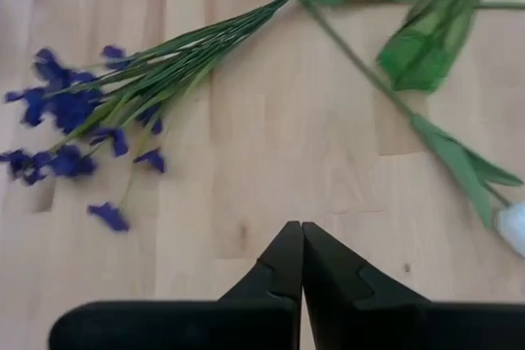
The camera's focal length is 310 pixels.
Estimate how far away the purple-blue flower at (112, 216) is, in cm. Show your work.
True size ≈ 3.2 cm
Endpoints: (95, 205), (128, 228)
Size in the image = √((128 - 95)² + (228 - 205)²) = 40 px
Distance from the camera = focal length · true size / size in the image = 310 · 3.2 / 40 = 24.8 cm
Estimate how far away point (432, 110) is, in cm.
26.9
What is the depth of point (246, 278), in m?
0.064
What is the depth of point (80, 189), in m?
0.270
